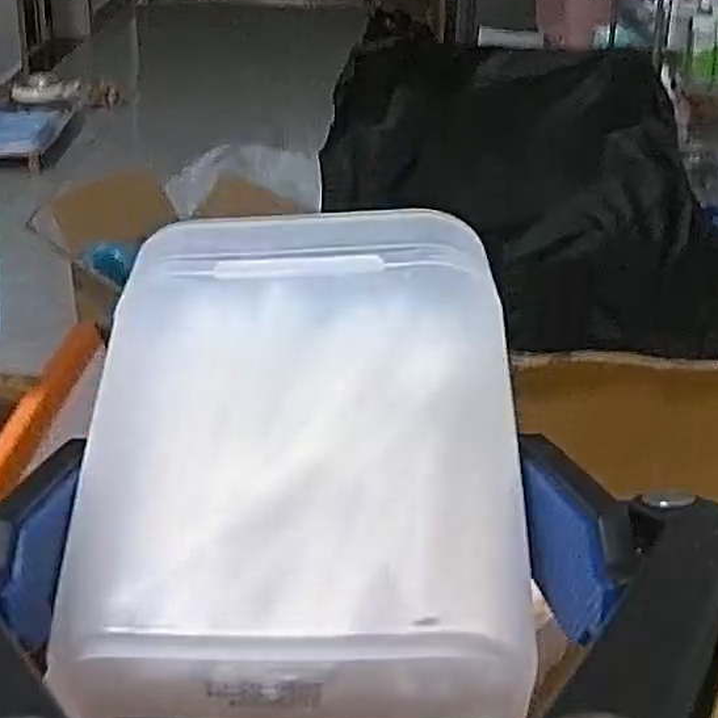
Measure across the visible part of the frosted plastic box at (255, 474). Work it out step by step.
True size ≈ 5.6 cm
Edge pixels: (79, 474), (520, 474)
Size in the image = 520 − 79 = 441 px
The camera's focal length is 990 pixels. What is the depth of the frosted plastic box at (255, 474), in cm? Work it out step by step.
Distance = focal length × true size / size in the image = 990 × 5.6 / 441 = 12.6 cm
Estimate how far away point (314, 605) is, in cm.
10.4
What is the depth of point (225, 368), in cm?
13.3
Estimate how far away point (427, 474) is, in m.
0.118
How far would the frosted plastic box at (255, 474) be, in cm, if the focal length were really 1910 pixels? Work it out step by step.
Distance = focal length × true size / size in the image = 1910 × 5.6 / 441 = 24.3 cm
